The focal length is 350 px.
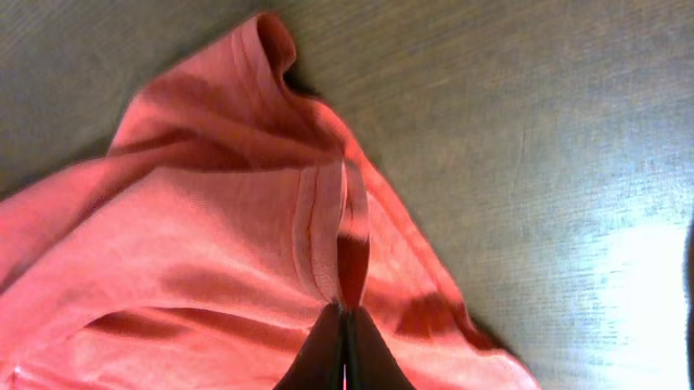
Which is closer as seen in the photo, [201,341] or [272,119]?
[272,119]

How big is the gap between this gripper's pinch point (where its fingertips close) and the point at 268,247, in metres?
0.08

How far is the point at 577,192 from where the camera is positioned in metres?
0.14

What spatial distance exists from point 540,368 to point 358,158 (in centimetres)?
14.8

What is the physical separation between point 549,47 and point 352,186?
94mm

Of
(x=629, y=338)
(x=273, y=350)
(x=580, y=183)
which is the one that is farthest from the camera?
(x=273, y=350)

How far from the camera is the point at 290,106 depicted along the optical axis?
158 mm

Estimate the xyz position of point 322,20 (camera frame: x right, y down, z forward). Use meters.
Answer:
(-0.009, -0.072, 0.145)

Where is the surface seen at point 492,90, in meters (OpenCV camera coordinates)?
(0.058, -0.041, 0.138)

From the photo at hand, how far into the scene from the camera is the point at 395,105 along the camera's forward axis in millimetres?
151

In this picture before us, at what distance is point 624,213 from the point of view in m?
0.14

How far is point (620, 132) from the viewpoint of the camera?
0.13 m

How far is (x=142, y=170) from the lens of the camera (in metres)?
0.19

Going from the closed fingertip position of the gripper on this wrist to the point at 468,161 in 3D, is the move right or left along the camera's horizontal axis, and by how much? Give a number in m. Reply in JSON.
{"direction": "right", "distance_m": 0.054}

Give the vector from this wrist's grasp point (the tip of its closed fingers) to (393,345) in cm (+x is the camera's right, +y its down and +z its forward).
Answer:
(2.7, 4.7, 9.6)

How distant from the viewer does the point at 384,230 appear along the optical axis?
17.3 cm

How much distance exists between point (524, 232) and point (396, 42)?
0.10 metres

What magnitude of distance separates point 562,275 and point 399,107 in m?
0.11

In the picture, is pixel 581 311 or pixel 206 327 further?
pixel 206 327

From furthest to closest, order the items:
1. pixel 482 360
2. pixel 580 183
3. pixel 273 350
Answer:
pixel 273 350, pixel 482 360, pixel 580 183

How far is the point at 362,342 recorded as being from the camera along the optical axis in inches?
2.77

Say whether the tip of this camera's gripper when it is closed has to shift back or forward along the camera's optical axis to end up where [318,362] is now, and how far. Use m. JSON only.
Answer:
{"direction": "back", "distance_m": 0.032}

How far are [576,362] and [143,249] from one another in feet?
0.78

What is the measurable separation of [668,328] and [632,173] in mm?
79

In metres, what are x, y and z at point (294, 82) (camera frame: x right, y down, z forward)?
(-0.023, -0.051, 0.160)

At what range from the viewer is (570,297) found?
164 mm
